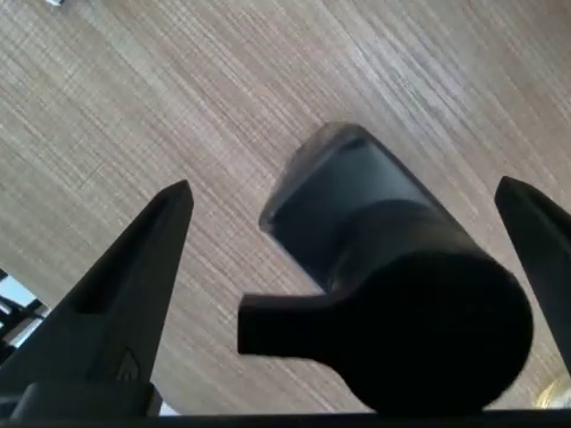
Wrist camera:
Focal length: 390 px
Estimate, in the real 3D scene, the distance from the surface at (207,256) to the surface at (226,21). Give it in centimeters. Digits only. 9.8
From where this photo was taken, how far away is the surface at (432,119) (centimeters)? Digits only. 15.9
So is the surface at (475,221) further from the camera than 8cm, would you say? yep
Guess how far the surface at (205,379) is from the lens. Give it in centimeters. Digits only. 18.7
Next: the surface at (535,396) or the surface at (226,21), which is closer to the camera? surface at (226,21)
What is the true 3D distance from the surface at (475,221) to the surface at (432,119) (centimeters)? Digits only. 5.0
